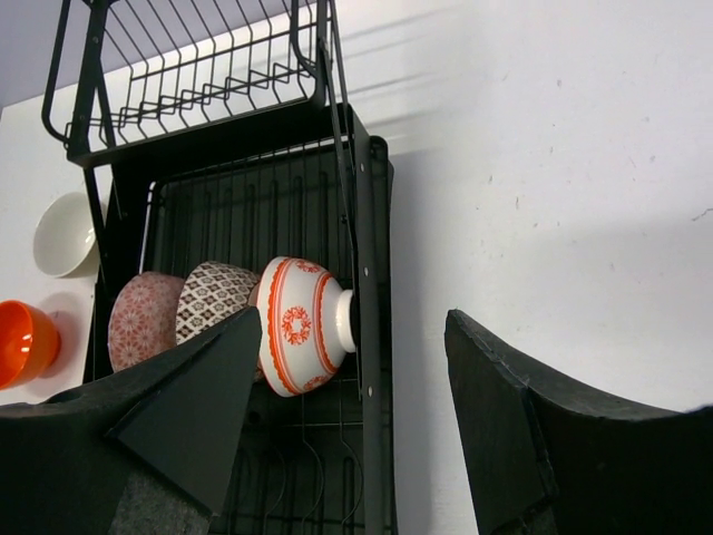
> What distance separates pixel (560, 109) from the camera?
17.0 inches
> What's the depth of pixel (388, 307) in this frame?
15.1 inches
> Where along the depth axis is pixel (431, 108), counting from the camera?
18.9 inches
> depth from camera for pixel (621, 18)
17.1 inches
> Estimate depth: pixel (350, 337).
13.0 inches
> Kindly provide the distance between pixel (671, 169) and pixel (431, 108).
9.3 inches
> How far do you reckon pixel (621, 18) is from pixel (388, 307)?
14.7 inches
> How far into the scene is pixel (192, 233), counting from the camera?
19.9 inches
